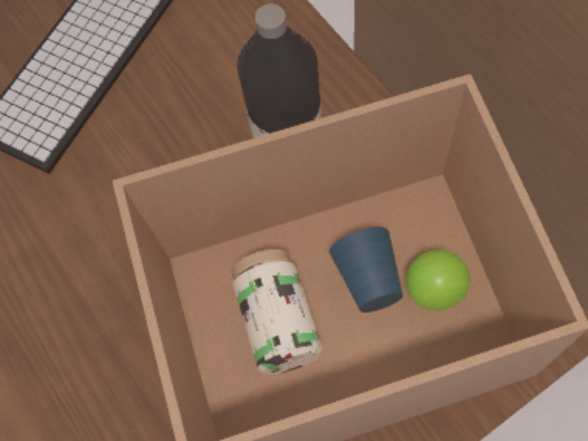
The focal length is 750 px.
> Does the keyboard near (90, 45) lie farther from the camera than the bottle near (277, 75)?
yes
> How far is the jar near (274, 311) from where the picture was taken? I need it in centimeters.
about 86.3 cm
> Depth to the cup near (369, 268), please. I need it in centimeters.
about 88.3 cm
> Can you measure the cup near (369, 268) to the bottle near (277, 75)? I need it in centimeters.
about 25.3 cm
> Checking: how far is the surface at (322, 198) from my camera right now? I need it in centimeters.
about 96.1 cm
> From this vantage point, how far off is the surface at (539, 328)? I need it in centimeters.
about 80.7 cm
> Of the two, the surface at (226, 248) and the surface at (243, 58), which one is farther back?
the surface at (226, 248)
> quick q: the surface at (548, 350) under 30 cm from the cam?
no
